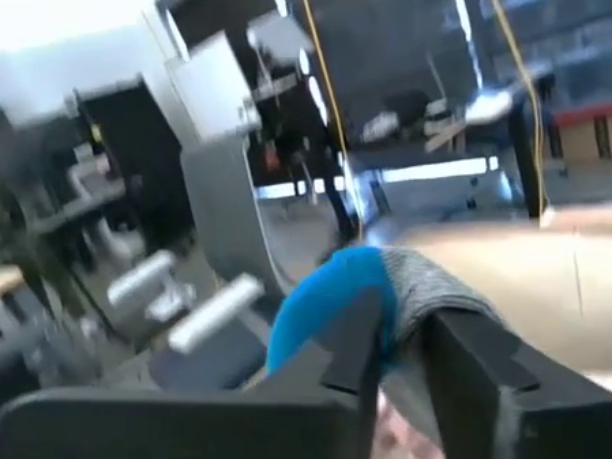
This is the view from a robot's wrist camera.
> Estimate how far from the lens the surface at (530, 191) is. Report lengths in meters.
Approximately 2.095 meters.
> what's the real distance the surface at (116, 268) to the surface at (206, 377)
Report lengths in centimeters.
Best guess: 238.9 centimeters.
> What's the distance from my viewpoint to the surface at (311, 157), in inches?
The surface at (311, 157) sits about 101.4 inches away.
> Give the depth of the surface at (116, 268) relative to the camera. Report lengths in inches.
Around 134.4 inches.
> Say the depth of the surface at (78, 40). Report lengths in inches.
146.0 inches.
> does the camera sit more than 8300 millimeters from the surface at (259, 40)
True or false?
False
